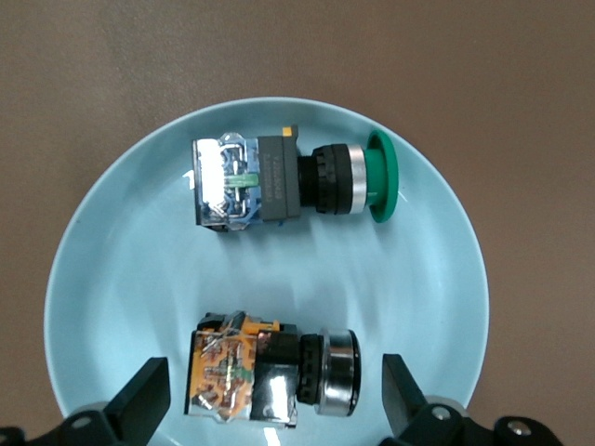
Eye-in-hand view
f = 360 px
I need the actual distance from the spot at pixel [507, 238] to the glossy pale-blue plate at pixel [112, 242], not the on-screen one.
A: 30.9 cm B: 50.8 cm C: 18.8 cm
C: 18.8 cm
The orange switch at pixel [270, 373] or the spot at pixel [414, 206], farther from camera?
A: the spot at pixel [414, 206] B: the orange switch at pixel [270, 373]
A: the spot at pixel [414, 206]
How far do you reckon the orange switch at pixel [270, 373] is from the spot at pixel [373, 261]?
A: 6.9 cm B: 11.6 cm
A: 6.9 cm
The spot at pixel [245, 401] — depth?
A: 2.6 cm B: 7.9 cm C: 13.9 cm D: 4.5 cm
C: 13.9 cm
